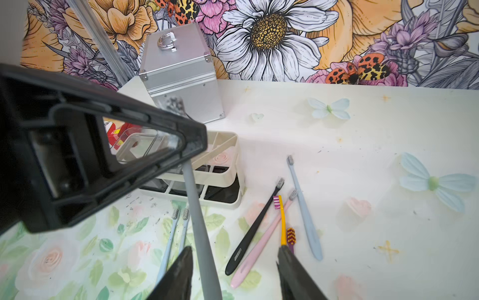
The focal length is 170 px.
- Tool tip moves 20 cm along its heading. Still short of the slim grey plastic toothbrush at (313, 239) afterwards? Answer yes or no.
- No
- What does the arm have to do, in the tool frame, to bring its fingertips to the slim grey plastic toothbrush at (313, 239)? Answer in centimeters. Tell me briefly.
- It's 12 cm right, 14 cm down and 12 cm forward.
